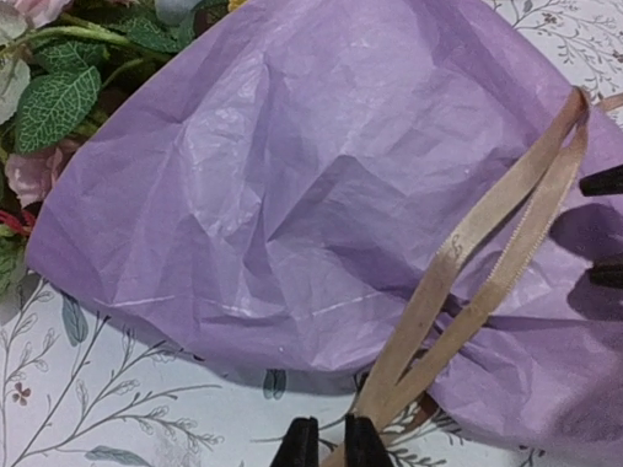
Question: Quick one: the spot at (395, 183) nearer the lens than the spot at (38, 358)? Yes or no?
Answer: Yes.

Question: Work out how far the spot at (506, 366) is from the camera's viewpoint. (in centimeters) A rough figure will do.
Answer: About 14 cm.

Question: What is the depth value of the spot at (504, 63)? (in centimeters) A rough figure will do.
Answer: About 16 cm.

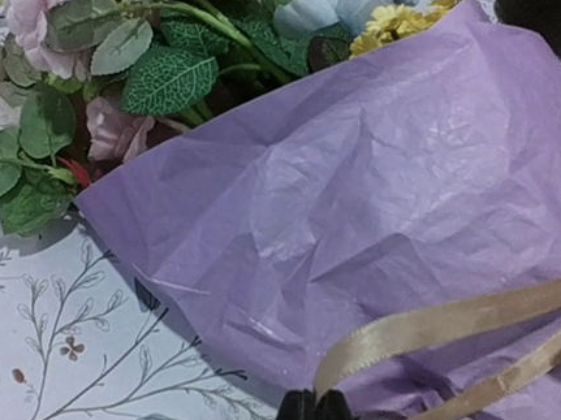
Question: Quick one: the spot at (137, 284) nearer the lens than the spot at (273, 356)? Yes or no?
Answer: No.

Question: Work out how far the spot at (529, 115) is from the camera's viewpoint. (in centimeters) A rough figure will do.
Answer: About 16 cm.

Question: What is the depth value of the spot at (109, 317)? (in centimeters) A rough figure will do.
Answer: About 20 cm.

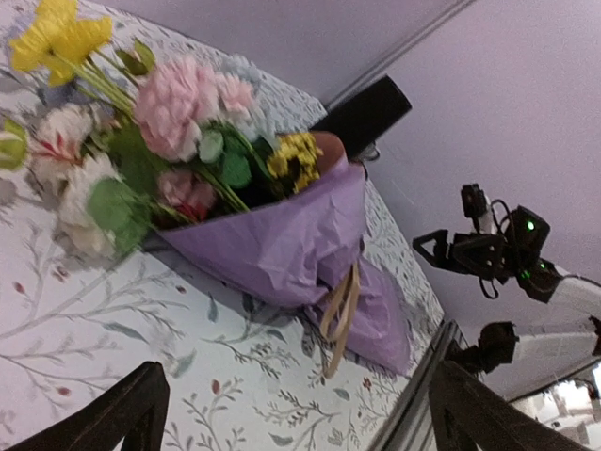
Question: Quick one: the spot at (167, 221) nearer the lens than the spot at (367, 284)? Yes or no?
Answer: Yes.

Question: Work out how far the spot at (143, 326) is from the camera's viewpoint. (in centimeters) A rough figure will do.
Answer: About 21 cm.

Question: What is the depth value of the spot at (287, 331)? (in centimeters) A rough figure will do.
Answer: About 32 cm.

